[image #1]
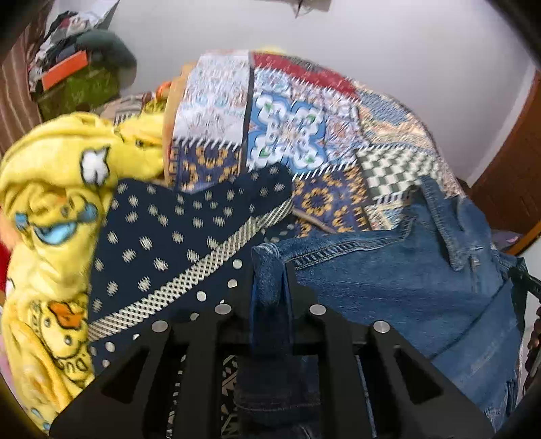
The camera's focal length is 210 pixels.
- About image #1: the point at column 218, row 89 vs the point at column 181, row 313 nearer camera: the point at column 181, row 313
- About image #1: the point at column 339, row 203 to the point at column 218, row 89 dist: 237 millimetres
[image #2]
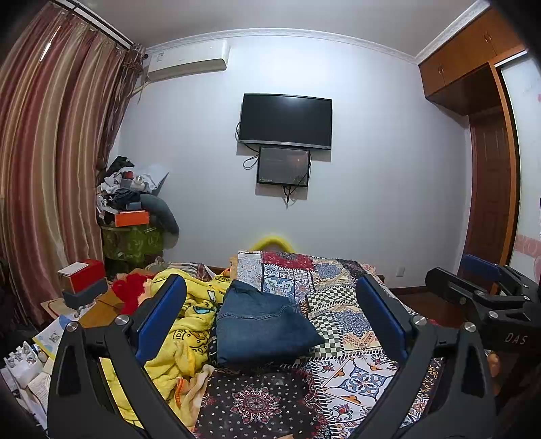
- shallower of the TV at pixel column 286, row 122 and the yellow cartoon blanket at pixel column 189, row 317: the yellow cartoon blanket
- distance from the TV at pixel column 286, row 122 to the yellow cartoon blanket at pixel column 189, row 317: 1471 millimetres
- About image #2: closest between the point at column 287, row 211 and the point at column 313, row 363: the point at column 313, row 363
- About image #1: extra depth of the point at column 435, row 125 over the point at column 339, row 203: 804 millimetres
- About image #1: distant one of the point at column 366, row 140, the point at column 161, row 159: the point at column 366, row 140
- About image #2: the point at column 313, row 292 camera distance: 744 millimetres
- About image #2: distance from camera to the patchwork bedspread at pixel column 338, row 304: 637 millimetres
